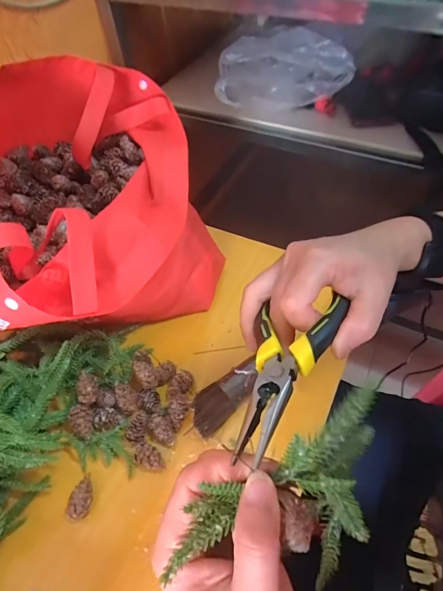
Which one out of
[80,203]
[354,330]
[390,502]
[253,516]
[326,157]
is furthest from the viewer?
[326,157]

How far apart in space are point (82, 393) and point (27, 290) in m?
0.121

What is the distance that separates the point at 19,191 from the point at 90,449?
1.095ft

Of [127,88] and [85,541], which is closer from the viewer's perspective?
[85,541]

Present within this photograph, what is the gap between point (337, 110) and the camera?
653 millimetres

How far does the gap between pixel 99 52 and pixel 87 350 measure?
2.034 feet

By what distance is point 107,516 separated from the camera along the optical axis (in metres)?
0.353

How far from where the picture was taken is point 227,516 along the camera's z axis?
6.35 inches

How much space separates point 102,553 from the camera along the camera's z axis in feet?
1.100

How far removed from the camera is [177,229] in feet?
1.299

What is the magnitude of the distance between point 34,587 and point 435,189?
726mm

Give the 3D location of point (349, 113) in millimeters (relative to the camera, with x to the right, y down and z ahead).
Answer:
(233, -330, 660)

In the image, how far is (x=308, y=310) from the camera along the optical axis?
223 mm

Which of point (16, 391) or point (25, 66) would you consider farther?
point (25, 66)

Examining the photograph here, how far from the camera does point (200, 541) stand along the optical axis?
0.152 metres

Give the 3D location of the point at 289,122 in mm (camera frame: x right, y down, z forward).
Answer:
(126, -320, 669)

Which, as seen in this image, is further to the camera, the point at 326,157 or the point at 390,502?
the point at 326,157

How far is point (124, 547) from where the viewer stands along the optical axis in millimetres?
336

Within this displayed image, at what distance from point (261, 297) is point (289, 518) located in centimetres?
14.4

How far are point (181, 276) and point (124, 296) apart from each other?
0.274ft

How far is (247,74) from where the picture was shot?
662mm

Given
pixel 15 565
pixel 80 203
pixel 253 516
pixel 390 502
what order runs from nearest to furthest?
pixel 253 516, pixel 15 565, pixel 390 502, pixel 80 203

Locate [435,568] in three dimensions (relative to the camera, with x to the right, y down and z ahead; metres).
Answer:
(0.162, 0.207, 0.275)
